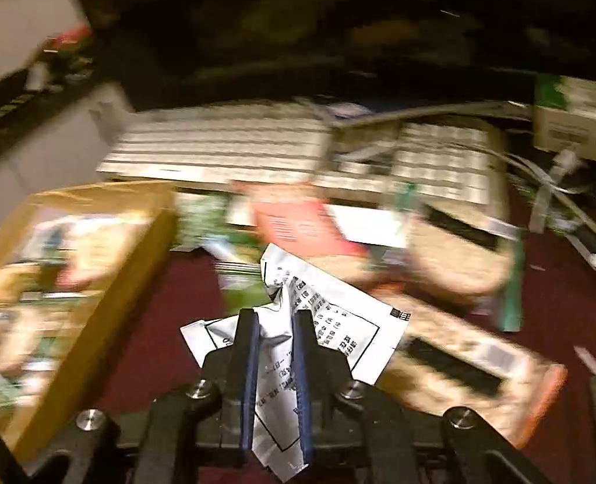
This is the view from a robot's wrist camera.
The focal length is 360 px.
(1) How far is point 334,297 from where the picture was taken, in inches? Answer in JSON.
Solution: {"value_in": 5.3}
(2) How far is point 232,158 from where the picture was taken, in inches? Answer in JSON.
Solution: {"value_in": 13.0}
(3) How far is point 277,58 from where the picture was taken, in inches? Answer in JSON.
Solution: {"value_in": 13.3}
